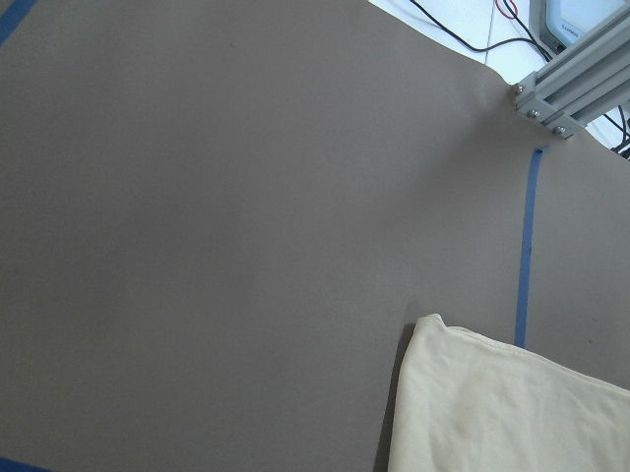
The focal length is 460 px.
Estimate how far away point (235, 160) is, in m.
0.300
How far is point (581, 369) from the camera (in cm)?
36.0
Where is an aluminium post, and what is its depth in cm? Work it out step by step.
Position in the image: (571, 88)
Edges: (566, 48), (611, 108)
Span in the image = sqrt((611 - 566)^2 + (108 - 48)^2) = 75 px
Actual span: about 6.6 cm
Distance from the camera = focal length * actual span / span in the image = 460 * 6.6 / 75 = 40.5 cm
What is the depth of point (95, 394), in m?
0.229
